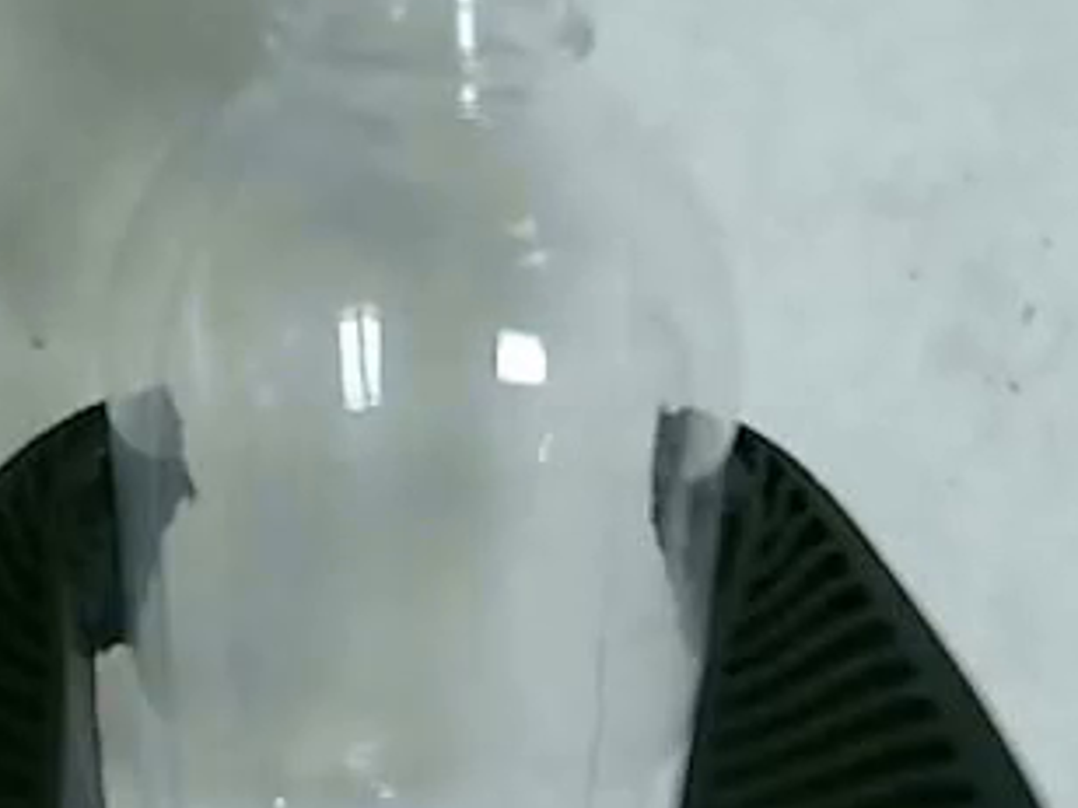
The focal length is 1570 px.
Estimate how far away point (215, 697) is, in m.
0.145
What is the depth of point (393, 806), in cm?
15.0
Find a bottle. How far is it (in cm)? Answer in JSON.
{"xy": [425, 407], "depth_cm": 14.0}
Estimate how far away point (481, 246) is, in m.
0.138
